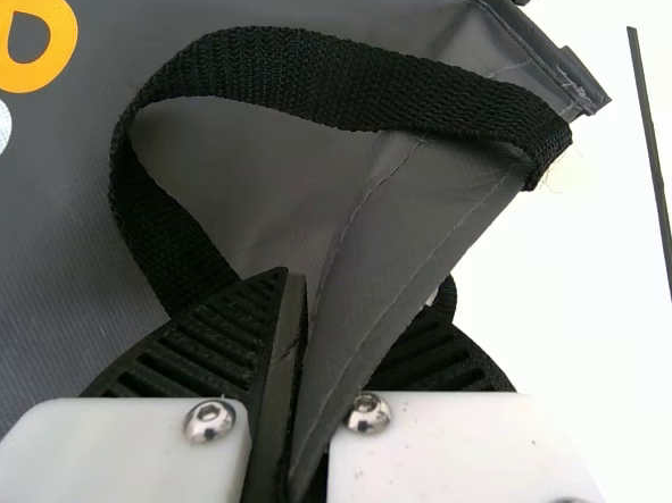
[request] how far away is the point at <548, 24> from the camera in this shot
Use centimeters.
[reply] 44.9 cm.
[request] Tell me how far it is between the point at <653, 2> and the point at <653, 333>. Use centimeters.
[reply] 39.5 cm.
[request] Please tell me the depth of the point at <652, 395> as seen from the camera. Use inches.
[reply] 17.8 in.
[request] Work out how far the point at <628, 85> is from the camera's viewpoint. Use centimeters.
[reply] 48.7 cm.
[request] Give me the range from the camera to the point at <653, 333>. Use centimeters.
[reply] 46.1 cm.
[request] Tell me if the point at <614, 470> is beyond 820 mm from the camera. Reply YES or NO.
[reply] NO.
